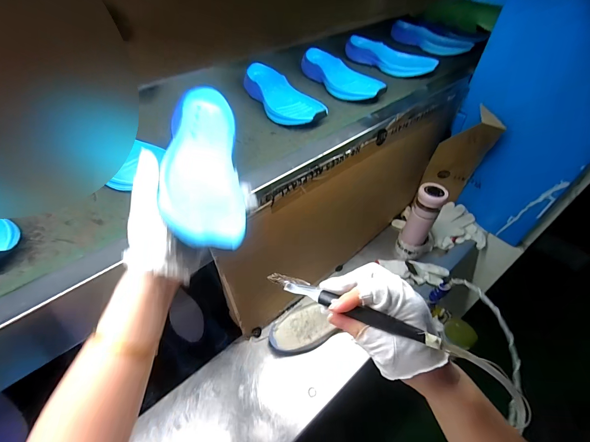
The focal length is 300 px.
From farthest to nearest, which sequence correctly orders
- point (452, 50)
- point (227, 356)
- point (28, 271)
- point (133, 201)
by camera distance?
1. point (452, 50)
2. point (227, 356)
3. point (28, 271)
4. point (133, 201)

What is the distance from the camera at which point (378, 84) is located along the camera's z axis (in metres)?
0.65

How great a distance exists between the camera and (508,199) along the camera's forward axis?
0.84m

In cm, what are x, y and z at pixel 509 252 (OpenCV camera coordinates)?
(64.5, 9.5, 90.2)

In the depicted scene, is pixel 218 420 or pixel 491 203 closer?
pixel 218 420

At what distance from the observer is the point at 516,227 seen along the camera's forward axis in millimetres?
853

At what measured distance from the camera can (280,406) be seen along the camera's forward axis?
63.6cm

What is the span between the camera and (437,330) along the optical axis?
769 mm

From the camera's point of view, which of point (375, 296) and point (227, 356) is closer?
point (375, 296)

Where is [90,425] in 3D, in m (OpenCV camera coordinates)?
(-0.172, 0.173, 0.253)

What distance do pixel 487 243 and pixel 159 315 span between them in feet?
3.23

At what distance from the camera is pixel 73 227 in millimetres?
398

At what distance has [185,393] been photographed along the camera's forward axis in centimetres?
63.6

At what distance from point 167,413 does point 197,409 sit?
62 mm

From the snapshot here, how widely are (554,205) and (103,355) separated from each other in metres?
1.00

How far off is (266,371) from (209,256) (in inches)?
13.97

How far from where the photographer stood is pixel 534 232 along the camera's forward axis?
33.38 inches

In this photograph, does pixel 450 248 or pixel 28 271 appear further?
pixel 450 248

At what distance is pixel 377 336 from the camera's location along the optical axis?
0.27 m

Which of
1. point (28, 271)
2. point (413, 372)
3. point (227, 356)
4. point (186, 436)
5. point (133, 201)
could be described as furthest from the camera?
point (227, 356)

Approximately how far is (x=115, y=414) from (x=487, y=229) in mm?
1002

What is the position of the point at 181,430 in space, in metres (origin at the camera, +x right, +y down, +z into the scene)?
(-0.224, 0.416, 0.595)

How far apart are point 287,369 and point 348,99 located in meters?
0.61
